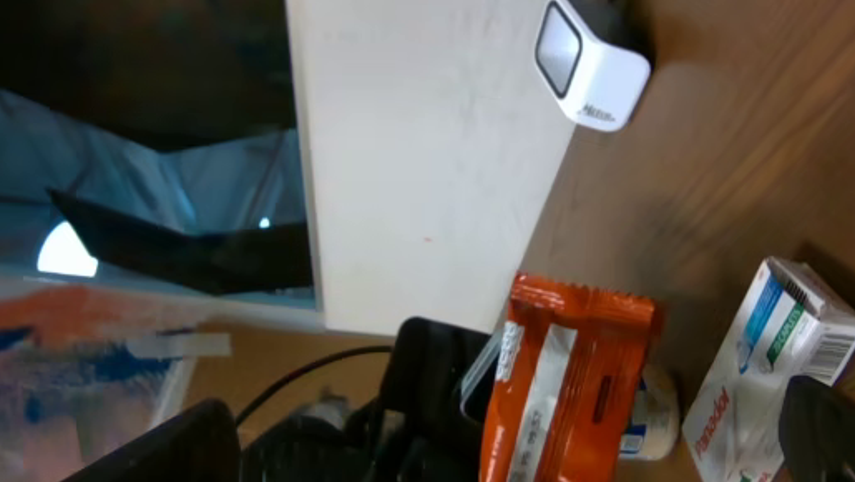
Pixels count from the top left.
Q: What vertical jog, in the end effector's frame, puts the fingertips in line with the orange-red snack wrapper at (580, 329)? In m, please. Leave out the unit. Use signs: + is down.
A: 0.030
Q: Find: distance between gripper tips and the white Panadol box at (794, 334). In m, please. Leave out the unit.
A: 0.189
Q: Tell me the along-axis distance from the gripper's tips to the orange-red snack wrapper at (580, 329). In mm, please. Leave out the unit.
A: 74
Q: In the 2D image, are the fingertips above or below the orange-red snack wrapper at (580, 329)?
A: below
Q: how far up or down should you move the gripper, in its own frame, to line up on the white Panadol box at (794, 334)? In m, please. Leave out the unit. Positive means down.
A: 0.065
